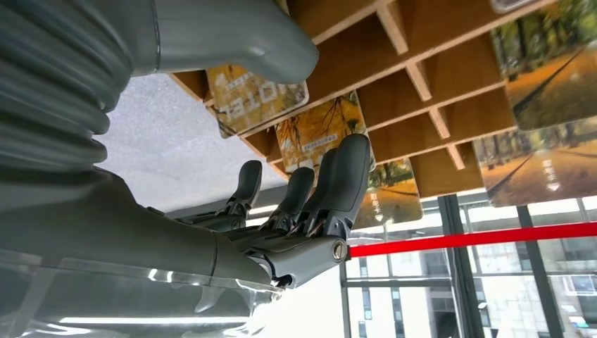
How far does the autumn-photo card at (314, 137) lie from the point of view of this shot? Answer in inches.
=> 6.9 inches.
